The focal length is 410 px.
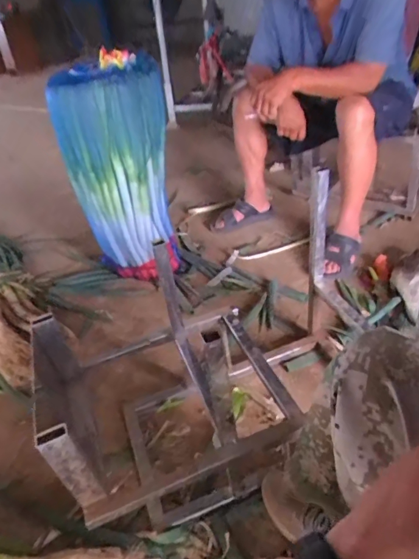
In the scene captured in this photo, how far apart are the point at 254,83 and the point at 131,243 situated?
27.32 inches

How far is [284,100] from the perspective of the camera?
4.258 feet

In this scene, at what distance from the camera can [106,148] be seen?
45.24 inches

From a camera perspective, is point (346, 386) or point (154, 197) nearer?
point (346, 386)

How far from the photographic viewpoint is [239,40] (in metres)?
2.523

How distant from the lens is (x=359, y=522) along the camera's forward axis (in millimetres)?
270

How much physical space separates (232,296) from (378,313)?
1.430 feet

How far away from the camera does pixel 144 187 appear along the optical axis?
127.6 centimetres

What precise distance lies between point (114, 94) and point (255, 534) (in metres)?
1.046

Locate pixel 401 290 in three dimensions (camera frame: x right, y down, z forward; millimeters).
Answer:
(565, 33, 1215)

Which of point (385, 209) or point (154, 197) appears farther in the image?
point (385, 209)

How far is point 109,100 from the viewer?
1.076m

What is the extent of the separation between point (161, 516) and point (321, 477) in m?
0.362

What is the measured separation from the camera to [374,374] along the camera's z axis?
1.323 feet

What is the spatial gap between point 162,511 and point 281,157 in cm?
202.6

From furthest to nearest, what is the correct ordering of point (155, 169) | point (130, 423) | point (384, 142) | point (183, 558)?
point (384, 142)
point (155, 169)
point (130, 423)
point (183, 558)

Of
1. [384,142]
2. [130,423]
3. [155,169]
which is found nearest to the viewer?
[130,423]

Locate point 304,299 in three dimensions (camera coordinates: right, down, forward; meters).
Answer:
(0.293, 0.061, 1.281)

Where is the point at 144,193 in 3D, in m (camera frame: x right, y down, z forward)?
(-0.205, -0.268, 1.294)

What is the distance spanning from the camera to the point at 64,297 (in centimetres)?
141.4

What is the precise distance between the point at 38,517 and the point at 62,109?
0.968 meters

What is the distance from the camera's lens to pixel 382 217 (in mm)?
1702

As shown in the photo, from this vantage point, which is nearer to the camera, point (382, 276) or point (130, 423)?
point (130, 423)
